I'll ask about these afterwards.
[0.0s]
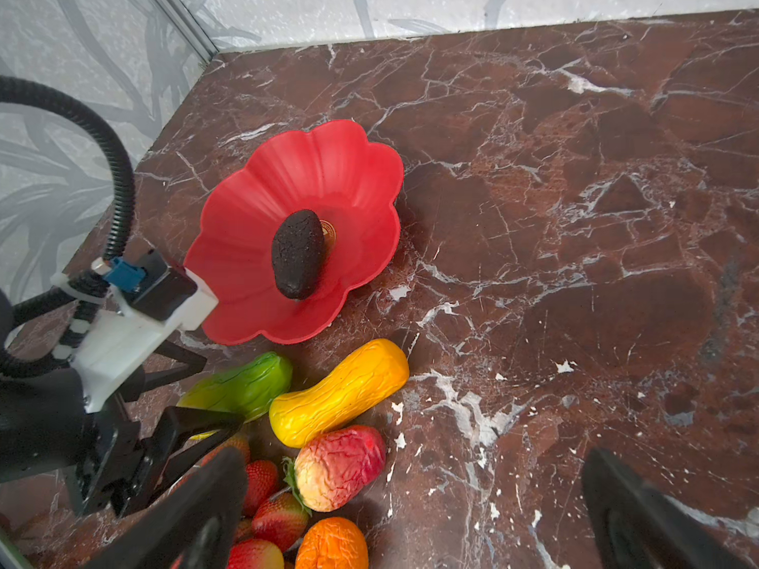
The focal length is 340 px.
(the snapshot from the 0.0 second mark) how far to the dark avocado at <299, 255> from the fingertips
27.6 cm
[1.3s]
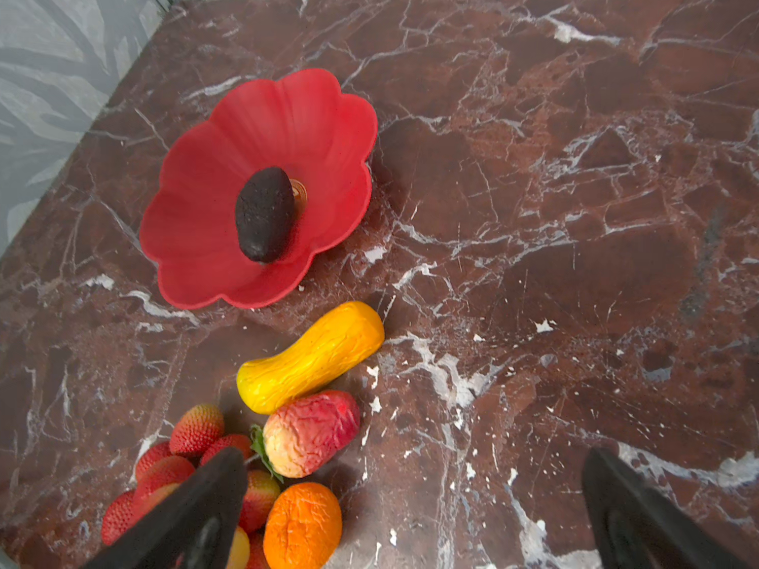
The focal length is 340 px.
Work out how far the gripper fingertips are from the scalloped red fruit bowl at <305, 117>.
36.7 cm
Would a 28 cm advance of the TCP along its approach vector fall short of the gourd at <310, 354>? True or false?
false
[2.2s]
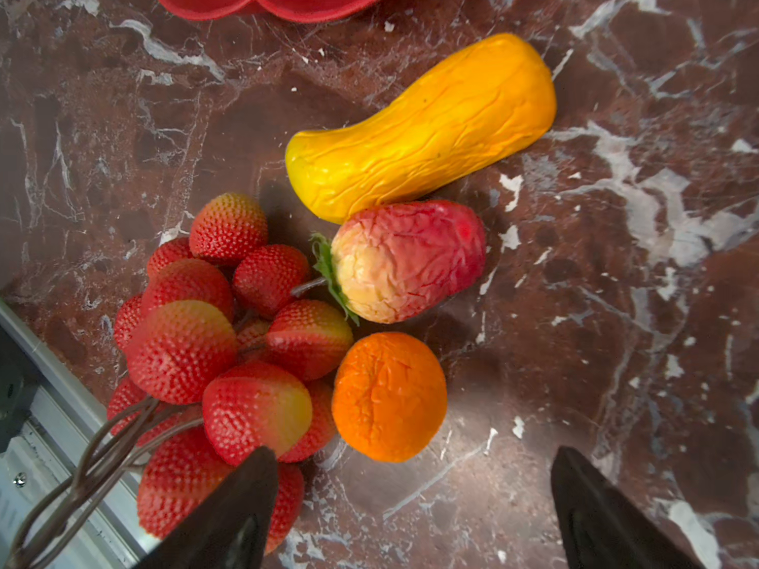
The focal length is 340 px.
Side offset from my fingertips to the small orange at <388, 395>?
0.7 cm to the left
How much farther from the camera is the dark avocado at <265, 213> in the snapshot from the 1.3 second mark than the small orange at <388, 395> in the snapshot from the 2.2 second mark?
18.0 cm
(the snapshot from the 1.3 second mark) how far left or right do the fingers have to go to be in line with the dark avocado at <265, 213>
13.0 cm to the left
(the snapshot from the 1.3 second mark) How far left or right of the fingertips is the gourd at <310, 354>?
7.2 cm to the left
